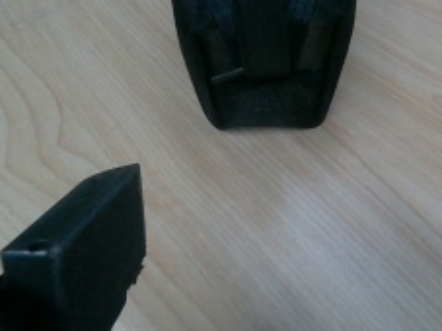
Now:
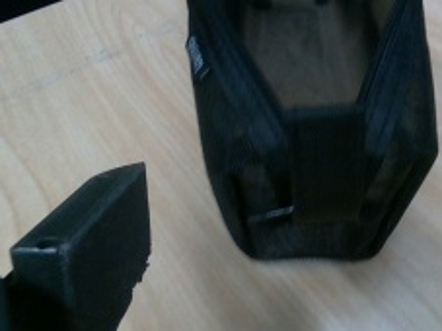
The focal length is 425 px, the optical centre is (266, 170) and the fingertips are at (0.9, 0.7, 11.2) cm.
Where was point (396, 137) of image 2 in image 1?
[317, 9]
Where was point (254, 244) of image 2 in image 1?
[220, 110]
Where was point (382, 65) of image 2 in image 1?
out of view
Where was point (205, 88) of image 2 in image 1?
out of view
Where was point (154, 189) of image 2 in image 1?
[142, 86]
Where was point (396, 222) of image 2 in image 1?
[332, 94]
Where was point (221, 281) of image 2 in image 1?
[195, 145]
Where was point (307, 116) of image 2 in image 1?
out of view
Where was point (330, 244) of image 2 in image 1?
[281, 113]
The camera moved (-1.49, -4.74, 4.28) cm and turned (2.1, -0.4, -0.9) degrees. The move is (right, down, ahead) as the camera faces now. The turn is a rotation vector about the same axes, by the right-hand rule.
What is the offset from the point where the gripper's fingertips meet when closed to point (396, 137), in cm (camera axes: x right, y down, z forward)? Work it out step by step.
Match in image 1: (317, 9)
Lens distortion: small
Corrected for the turn = (317, 9) rotated by (-2.1, 0.4, 0.9) degrees = (322, 27)
Disparity in y = 27 - 137 = -110 px
Pixels from centre = 27 - 170 = -143 px
Depth = (focal length · move down - pixels from centre · move ahead) / disparity = (425 · (-4.74) - (-143) · 4.28) / (-110) = (-2014.5 - (-612.04)) / (-110) = -1402.46 / (-110) = 12.7 cm
Right of the camera = (x - centre x) · depth / focal length = (396 - 266) · 12.7 / 425 = 3.9 cm
Down from the camera = (y - centre y) · depth / focal length = (137 - 170) · 12.7 / 425 = -1.0 cm
From the fingertips = (right, down, depth) - fingertips = (3.9, -1.0, 12.7) - (0.9, 0.7, 11.2) = (3.0, -1.7, 1.5) cm
If I closed now, would that point be between the fingertips? no
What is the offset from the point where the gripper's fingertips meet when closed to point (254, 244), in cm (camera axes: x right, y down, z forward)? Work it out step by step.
Match in image 1: (220, 110)
Lens distortion: small
Corrected for the turn = (220, 110) rotated by (-2.1, 0.4, 0.9) degrees = (224, 125)
Disparity in y = 125 - 244 = -119 px
Pixels from centre = 125 - 170 = -45 px
Depth = (focal length · move down - pixels from centre · move ahead) / disparity = (425 · (-4.74) - (-45) · 4.28) / (-119) = (-2014.5 - (-192.6)) / (-119) = -1821.9 / (-119) = 15.3 cm
Right of the camera = (x - centre x) · depth / focal length = (254 - 266) · 15.3 / 425 = -0.4 cm
Down from the camera = (y - centre y) · depth / focal length = (244 - 170) · 15.3 / 425 = 2.7 cm
From the fingertips = (right, down, depth) - fingertips = (-0.4, 2.7, 15.3) - (0.9, 0.7, 11.2) = (-1.3, 2.0, 4.1) cm
If I closed now, would that point be between the fingertips? no
